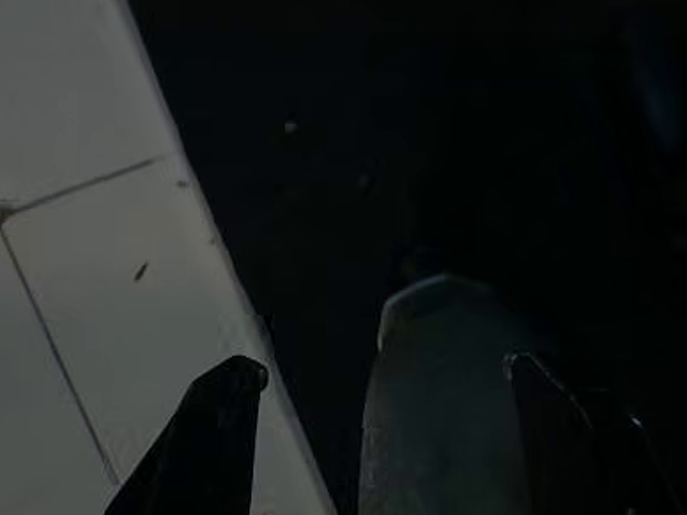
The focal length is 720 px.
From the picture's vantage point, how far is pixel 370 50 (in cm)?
60.5

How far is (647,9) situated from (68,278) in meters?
0.539

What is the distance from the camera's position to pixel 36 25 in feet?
1.966

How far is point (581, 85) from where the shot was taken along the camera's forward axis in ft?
1.964

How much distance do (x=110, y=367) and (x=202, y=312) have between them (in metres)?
0.102

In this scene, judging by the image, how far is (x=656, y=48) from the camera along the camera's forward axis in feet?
1.955

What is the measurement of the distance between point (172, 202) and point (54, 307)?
0.147m

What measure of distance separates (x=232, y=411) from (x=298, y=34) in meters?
0.550

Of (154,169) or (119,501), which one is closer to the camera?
(119,501)

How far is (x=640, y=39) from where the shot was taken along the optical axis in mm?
597

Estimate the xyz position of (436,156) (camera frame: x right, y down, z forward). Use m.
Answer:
(0.077, -0.085, 0.607)

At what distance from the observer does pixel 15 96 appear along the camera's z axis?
0.610 m

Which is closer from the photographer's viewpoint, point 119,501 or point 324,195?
point 119,501

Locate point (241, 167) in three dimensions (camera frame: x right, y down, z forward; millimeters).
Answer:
(-86, -77, 613)

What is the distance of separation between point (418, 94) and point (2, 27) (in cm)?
34.9

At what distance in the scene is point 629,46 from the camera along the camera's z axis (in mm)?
596

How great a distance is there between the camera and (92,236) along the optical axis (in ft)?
2.074

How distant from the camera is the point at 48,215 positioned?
2.066ft

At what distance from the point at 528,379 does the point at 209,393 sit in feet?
0.148

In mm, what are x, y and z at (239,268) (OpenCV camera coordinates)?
(-91, 8, 632)

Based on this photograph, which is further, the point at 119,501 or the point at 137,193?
the point at 137,193
